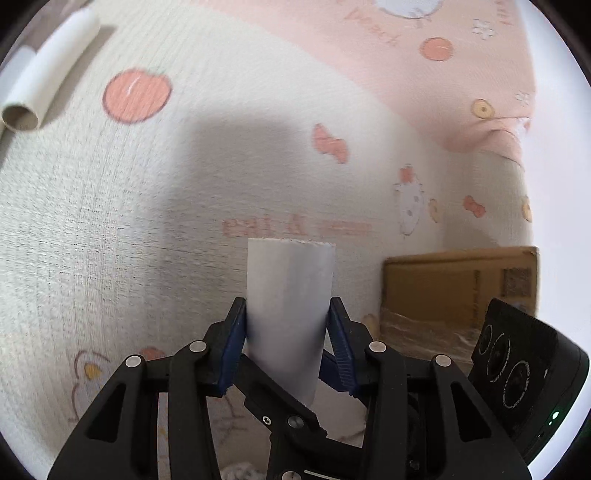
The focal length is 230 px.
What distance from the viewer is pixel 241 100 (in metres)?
0.166

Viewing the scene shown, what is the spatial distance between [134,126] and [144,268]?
10.0 centimetres

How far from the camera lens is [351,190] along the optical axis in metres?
0.241

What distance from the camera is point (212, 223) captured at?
0.150 meters

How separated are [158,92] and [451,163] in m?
0.583

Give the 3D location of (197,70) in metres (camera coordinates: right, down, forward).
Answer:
(-0.082, -0.153, 0.140)

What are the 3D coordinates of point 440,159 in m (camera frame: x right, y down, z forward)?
(0.356, -0.208, 0.434)

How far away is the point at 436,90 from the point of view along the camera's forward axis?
300 mm

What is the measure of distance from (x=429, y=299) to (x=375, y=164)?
18.6 cm

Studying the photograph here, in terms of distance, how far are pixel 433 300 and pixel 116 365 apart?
0.978ft

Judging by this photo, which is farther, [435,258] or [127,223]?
[435,258]

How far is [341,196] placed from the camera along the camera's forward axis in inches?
9.04

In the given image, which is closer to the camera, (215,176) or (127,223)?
(127,223)

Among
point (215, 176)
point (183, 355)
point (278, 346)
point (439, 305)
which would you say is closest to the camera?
point (183, 355)

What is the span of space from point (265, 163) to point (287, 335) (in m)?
0.136

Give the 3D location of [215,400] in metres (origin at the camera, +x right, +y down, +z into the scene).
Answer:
(-0.059, 0.118, 0.138)

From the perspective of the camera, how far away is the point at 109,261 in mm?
107

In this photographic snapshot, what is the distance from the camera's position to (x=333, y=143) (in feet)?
0.754

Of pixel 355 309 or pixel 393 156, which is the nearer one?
pixel 355 309

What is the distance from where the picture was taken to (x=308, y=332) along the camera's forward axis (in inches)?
4.09

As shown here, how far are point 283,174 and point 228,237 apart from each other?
74 mm

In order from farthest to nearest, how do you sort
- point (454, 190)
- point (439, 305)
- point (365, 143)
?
point (454, 190) > point (365, 143) > point (439, 305)

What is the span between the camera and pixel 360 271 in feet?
0.783
